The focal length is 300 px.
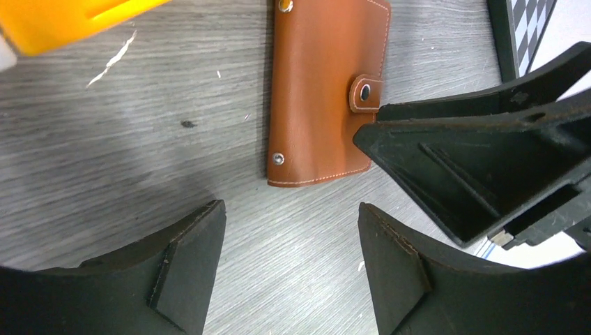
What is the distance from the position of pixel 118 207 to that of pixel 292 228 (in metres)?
0.104

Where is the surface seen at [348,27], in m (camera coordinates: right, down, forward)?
(0.028, -0.075, 0.161)

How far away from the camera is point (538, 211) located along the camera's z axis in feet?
0.456

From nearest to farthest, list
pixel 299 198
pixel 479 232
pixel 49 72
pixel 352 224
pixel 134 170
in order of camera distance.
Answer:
pixel 49 72
pixel 134 170
pixel 479 232
pixel 299 198
pixel 352 224

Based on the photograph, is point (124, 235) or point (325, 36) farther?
point (325, 36)

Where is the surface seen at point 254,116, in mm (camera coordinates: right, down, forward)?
(-21, -26, 154)

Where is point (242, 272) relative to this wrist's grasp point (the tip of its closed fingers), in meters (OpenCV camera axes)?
(-0.027, 0.042, 0.024)

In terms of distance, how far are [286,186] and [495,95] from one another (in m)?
0.135

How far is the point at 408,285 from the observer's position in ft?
0.271

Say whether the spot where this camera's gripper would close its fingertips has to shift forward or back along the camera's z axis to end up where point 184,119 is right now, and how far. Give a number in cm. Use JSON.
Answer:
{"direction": "back", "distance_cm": 2.0}

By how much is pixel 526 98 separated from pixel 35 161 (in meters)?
0.233

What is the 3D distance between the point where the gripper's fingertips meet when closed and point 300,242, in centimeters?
6.3

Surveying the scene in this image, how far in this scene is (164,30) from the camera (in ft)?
0.379

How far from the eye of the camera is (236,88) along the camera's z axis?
14.3cm

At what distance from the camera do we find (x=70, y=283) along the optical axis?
1.87 inches

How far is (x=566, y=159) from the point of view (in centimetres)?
12.1

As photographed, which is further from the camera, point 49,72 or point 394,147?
point 394,147

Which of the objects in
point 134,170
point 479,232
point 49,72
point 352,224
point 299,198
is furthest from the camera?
point 352,224

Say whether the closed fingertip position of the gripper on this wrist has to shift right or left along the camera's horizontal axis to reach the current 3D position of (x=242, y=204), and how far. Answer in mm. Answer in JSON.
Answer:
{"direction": "left", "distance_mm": 25}

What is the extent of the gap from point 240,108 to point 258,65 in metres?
0.023

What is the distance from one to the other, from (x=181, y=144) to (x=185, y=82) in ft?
0.087

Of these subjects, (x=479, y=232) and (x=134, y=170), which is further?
(x=479, y=232)

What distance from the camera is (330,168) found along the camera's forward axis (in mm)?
176

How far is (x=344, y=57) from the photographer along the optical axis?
0.165 metres

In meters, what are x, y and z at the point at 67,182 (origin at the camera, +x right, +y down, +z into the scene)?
(-0.081, 0.005, 0.106)

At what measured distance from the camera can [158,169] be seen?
12.7 centimetres

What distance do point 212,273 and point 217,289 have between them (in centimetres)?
4.4
